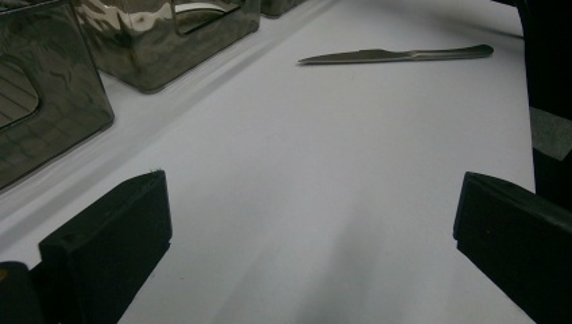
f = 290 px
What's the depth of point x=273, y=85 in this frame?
Estimated at 237 millimeters.
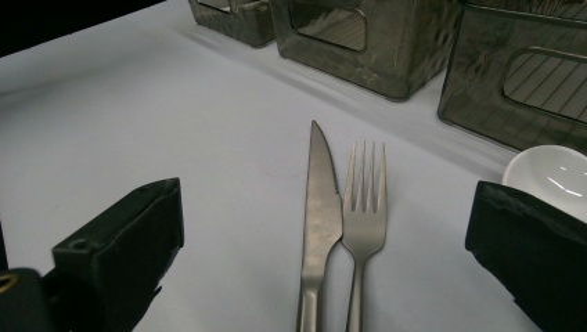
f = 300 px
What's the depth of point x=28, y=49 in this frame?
Estimated at 442 millimeters.
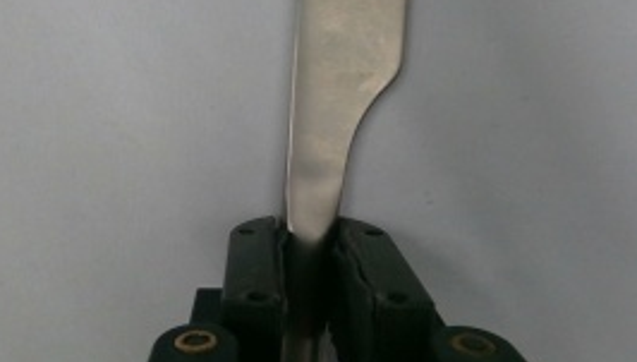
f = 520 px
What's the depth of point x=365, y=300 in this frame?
Estimated at 73 millimeters.
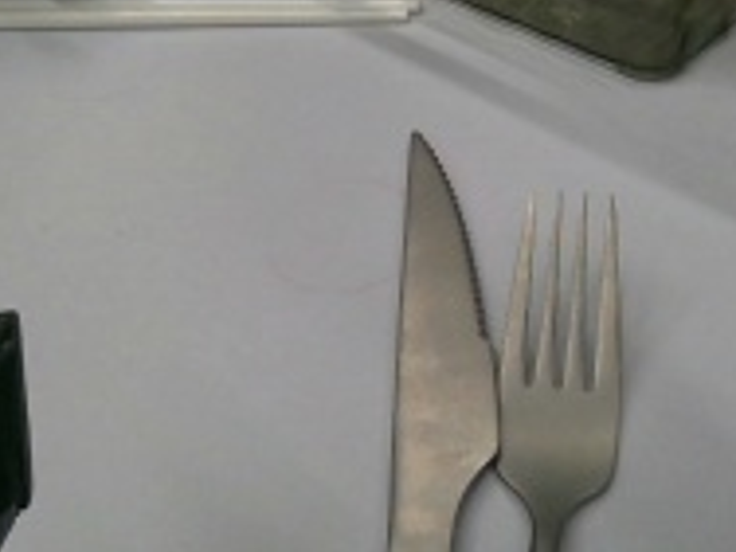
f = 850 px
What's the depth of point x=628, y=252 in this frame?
Estimated at 194 millimeters.
